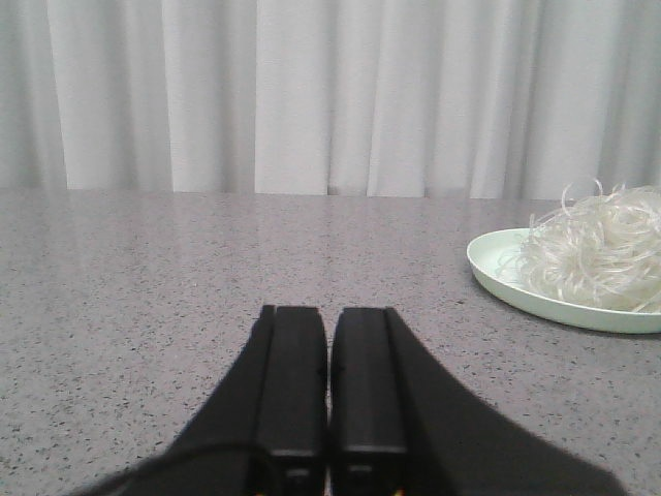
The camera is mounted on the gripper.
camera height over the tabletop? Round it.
It's 17 centimeters up.
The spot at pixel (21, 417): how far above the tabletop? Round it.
It's 0 centimeters up.
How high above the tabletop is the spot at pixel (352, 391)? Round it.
It's 12 centimeters up.
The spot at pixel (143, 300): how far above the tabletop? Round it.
Its height is 0 centimeters.
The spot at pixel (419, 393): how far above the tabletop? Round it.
It's 12 centimeters up.
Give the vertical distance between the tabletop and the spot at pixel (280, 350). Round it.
Its height is 12 centimeters.
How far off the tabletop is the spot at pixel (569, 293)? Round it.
Its height is 2 centimeters.
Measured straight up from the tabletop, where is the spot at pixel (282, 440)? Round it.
It's 12 centimeters up.
